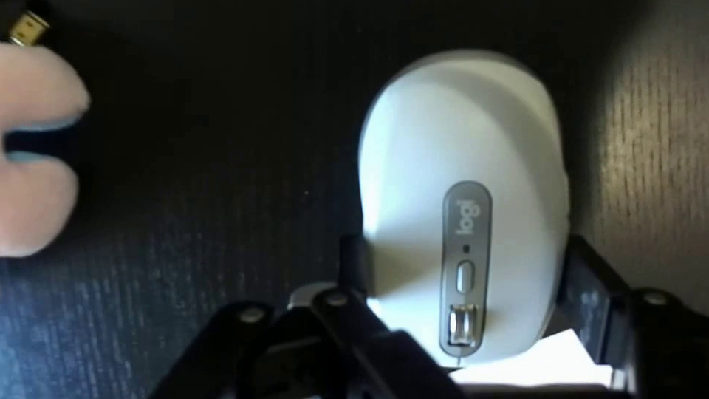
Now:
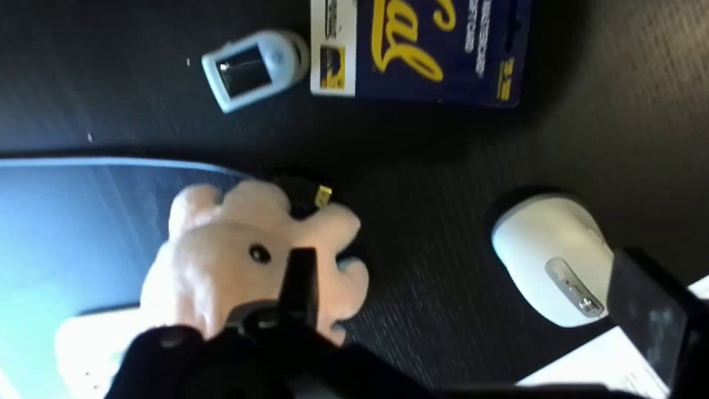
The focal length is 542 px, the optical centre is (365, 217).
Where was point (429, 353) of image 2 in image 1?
[153, 365]
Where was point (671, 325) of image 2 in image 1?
on the gripper
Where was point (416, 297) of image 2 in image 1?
[155, 263]
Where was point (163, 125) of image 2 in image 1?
out of view
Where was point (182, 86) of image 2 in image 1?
out of view
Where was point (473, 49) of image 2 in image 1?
out of view
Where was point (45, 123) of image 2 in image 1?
out of view
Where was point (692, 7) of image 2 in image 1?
out of view
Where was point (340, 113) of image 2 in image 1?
out of view
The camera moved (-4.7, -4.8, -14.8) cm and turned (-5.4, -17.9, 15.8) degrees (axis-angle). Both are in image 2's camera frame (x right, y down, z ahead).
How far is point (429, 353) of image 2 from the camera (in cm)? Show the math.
Match in image 1: (153, 365)
Lens distortion: small
Without the rotation = (153, 365) rotated by (5.4, 17.9, -15.8) degrees = (370, 330)
Parallax in x = 370 − 429 = -59 px
Pixels from centre = 370 − 365 = 5 px
Depth = (focal length × move right − pixels from centre × move ahead) ÷ parallax = (542 × (-4.7) − 5 × (-14.8)) ÷ (-59) = (-2547.4 − (-74)) ÷ (-59) = -2473.4 ÷ (-59) = 41.9 cm
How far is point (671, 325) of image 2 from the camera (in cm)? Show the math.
Match in image 1: it moves with the camera, so can't triangulate
Depth by eye ≈ 13.0 cm
